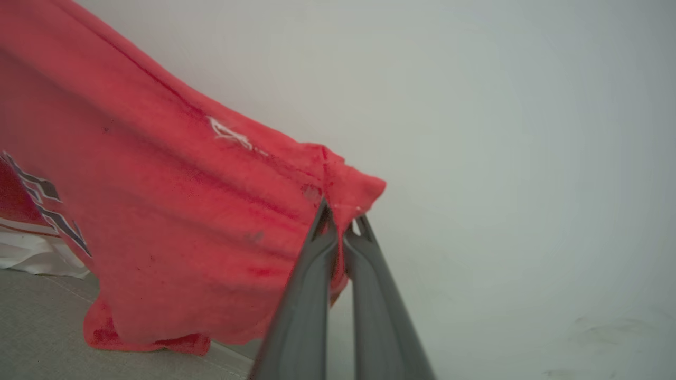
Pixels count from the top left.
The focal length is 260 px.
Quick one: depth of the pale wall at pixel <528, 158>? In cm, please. 22.4 cm.
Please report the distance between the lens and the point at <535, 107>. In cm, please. 20.6 cm.
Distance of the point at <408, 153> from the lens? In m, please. 0.243 m.
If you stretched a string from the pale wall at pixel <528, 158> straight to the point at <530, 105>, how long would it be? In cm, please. 4.6 cm.
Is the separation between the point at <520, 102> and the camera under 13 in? Yes.
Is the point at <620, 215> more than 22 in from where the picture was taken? No.
